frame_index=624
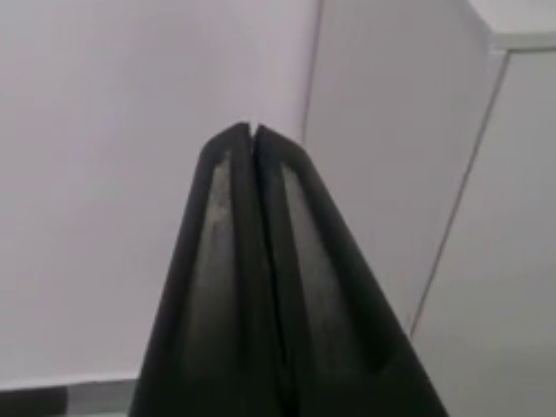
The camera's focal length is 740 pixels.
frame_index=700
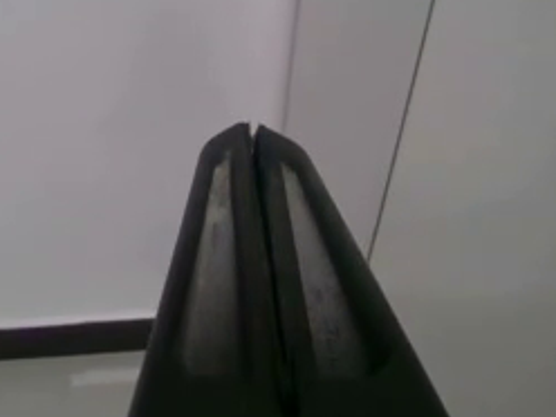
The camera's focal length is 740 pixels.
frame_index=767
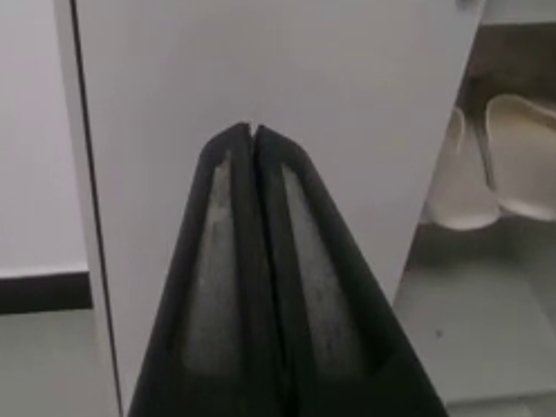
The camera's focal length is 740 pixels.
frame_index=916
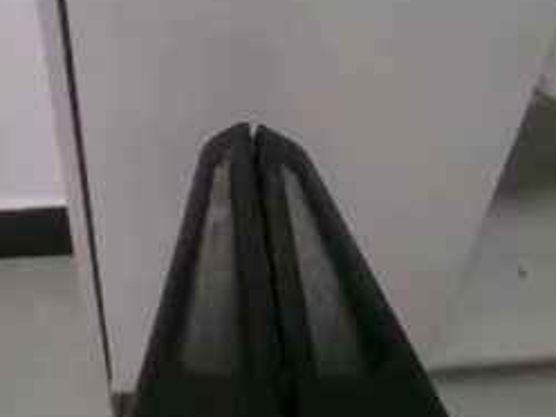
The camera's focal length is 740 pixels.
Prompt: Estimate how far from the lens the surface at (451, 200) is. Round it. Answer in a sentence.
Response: As far as I can tell, the surface at (451, 200) is 0.40 meters from the camera.

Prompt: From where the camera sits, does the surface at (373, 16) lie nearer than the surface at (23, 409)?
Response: yes

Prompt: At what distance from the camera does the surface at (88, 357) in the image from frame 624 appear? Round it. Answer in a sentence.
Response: The distance between the camera and the surface at (88, 357) in the image from frame 624 comes out to 0.83 meters.

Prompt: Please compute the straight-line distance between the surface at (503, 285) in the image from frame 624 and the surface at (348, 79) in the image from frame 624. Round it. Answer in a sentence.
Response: The vector from the surface at (503, 285) in the image from frame 624 to the surface at (348, 79) in the image from frame 624 has a length of 0.18 meters.

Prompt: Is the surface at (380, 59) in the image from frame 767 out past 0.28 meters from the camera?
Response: yes

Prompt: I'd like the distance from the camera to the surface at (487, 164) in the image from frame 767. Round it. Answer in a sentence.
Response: The surface at (487, 164) in the image from frame 767 appears at a camera distance of 0.66 meters.

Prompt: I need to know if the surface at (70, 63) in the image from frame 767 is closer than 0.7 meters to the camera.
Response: yes

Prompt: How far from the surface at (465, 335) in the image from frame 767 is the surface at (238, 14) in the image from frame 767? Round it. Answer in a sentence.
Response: Measured point to point, the surface at (238, 14) in the image from frame 767 and the surface at (465, 335) in the image from frame 767 are 0.51 meters apart.

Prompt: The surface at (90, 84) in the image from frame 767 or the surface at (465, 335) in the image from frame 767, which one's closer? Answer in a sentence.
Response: Of the surface at (465, 335) in the image from frame 767 and the surface at (90, 84) in the image from frame 767, the shallower in depth is the surface at (90, 84) in the image from frame 767.

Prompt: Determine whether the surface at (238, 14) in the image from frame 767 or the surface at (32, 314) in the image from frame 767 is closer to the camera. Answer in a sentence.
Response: When the surface at (238, 14) in the image from frame 767 and the surface at (32, 314) in the image from frame 767 are compared by distance to the camera, the closer is the surface at (238, 14) in the image from frame 767.

